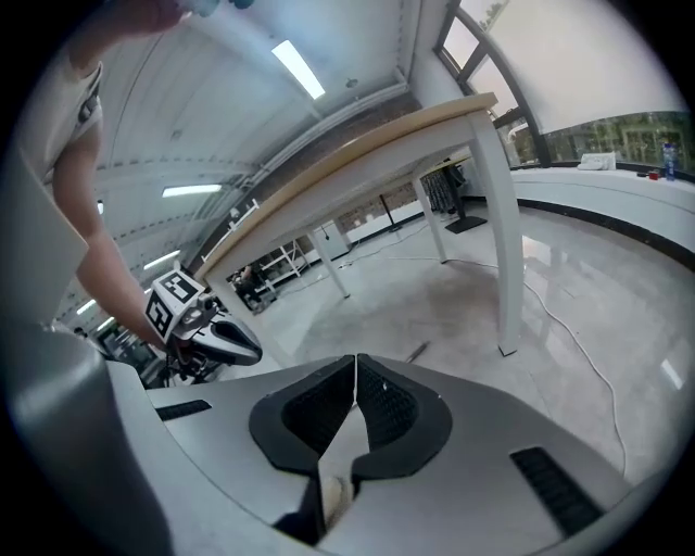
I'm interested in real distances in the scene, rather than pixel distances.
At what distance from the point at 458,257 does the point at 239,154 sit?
3.922 metres

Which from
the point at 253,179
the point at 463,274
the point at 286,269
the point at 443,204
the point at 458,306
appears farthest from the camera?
the point at 286,269

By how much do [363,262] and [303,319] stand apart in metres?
1.132

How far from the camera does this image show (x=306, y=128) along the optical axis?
264.9cm

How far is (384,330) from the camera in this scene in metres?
0.900

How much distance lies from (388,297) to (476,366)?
0.760m

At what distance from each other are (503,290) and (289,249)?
13.420 ft

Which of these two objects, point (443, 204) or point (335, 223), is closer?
point (443, 204)

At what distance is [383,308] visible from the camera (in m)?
1.089

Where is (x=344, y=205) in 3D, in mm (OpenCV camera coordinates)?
(-90, -504, 1123)

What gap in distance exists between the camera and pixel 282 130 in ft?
7.784

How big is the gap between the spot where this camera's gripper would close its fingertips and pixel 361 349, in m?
0.824

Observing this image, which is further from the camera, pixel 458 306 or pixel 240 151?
pixel 240 151

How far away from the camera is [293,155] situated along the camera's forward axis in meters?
2.973

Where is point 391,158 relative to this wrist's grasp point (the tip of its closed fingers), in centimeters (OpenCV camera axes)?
(7.1, -27.6, 16.3)

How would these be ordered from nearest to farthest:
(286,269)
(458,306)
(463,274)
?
(458,306)
(463,274)
(286,269)

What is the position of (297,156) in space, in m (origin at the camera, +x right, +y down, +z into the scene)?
(-1.301, -2.576, 2.984)

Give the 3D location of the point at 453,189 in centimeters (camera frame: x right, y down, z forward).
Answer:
(104.3, -94.4, 152.5)

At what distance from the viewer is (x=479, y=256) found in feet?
3.428

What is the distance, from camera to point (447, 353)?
0.593 m

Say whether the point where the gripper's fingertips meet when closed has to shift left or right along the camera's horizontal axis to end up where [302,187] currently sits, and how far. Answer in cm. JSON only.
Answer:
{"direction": "left", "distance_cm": 10.5}

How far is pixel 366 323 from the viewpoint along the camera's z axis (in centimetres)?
103.9

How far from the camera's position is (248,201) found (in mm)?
3502

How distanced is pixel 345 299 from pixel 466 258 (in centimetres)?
105.5

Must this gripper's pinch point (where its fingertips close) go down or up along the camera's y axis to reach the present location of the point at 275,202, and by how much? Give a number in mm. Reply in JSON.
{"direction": "up", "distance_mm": 213}

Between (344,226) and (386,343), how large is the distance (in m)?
3.142
